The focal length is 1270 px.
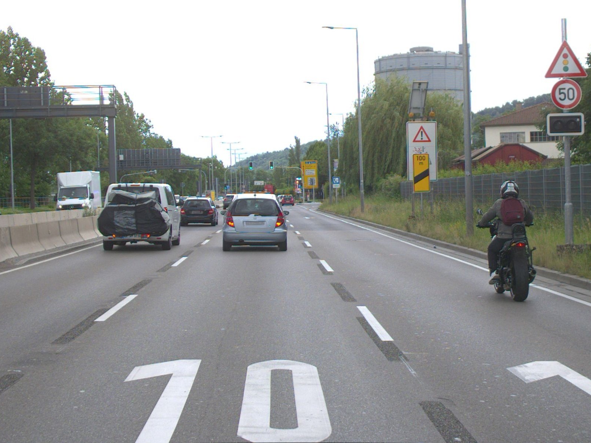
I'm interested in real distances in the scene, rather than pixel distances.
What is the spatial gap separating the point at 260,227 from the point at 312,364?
22.1 m

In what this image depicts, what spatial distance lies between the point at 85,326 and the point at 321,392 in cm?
532

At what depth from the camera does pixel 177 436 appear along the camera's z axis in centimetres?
794

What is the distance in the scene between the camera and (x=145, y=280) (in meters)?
22.3

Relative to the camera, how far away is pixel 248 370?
10865 mm

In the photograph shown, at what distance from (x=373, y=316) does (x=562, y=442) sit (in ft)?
25.7

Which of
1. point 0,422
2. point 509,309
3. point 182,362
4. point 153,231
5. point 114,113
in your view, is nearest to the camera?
point 0,422

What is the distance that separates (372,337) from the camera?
13.4 metres

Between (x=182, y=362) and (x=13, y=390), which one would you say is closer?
(x=13, y=390)

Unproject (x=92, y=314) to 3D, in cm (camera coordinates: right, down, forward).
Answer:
(-256, 117, 1599)

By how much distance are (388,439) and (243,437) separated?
933 mm

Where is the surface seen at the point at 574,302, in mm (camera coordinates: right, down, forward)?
(3939, 1134, 17868)

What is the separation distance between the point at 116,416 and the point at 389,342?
4864 mm

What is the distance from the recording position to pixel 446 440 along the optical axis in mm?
7836

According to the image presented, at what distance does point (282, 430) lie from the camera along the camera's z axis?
8.21 metres

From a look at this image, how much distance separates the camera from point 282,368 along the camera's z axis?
1111 centimetres

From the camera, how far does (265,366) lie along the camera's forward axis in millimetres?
11180

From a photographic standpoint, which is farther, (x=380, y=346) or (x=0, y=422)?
(x=380, y=346)

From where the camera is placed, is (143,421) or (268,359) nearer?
(143,421)

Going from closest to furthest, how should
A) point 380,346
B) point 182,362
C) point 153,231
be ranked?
point 182,362, point 380,346, point 153,231

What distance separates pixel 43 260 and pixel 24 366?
18187 mm

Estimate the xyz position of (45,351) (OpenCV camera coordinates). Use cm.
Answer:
(-240, 124, 1216)

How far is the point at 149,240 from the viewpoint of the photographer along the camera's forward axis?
111 ft
